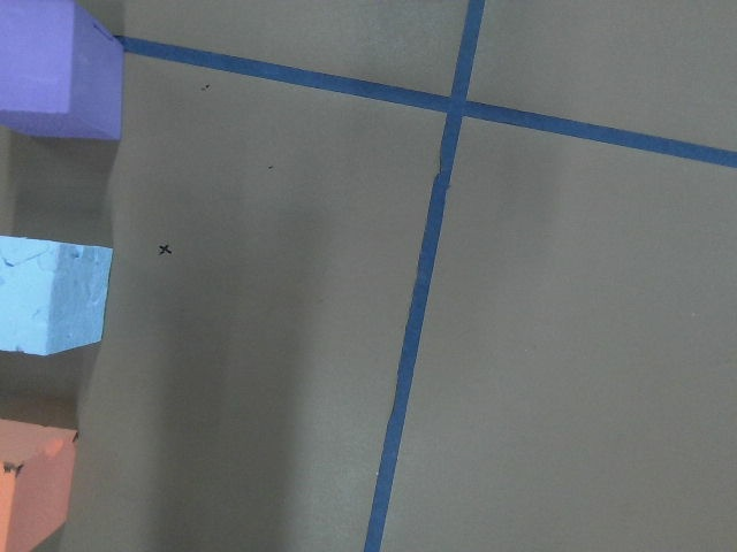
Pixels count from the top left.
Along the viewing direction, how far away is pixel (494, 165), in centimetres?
Around 34.1 centimetres

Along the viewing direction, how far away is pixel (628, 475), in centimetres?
Around 34.6 centimetres

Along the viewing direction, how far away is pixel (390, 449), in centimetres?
Around 34.3 centimetres

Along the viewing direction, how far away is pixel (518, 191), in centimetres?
Around 34.1 centimetres

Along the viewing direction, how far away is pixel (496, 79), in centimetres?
Around 34.0 centimetres

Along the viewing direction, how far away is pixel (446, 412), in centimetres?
Around 34.3 centimetres

